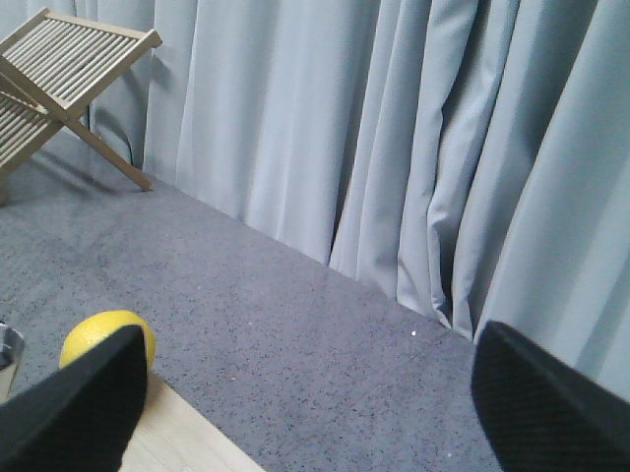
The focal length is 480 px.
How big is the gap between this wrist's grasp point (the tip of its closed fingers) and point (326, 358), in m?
0.404

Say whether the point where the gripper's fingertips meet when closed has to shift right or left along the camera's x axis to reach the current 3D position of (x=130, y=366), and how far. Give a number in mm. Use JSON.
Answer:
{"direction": "left", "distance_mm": 40}

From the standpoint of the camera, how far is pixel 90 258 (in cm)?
62.6

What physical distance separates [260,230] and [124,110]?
40.2 centimetres

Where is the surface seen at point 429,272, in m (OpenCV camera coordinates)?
(0.137, 0.058, 0.596)

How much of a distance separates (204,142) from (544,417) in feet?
2.677

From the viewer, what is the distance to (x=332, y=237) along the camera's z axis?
2.375 ft

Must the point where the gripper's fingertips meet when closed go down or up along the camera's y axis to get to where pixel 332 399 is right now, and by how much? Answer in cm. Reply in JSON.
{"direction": "down", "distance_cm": 13.0}

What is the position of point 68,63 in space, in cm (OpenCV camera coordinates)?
(-43.7, -28.4, 85.0)

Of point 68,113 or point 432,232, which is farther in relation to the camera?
point 68,113

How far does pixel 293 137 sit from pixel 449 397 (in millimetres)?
416

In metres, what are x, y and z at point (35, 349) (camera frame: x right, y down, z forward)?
(-0.260, 0.114, 0.447)

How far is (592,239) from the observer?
0.512 meters

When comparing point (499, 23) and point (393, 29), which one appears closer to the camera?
point (499, 23)

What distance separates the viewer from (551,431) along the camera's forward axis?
0.085 metres

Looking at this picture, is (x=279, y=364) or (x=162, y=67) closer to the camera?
(x=279, y=364)

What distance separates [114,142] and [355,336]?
695 millimetres

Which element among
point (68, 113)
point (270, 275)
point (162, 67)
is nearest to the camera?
point (270, 275)

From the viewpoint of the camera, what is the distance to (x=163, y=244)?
69.9 cm

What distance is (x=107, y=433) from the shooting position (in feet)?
0.306

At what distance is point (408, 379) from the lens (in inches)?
19.60

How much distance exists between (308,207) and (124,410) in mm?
626

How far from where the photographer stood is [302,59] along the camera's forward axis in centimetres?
67.4

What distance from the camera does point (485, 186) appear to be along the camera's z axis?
20.84 inches

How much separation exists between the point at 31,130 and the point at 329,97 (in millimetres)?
458

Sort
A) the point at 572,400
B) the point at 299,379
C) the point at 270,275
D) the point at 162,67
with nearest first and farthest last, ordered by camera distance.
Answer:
the point at 572,400 < the point at 299,379 < the point at 270,275 < the point at 162,67

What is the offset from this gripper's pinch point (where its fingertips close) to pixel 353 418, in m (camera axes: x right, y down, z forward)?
(0.031, 0.140, 0.313)
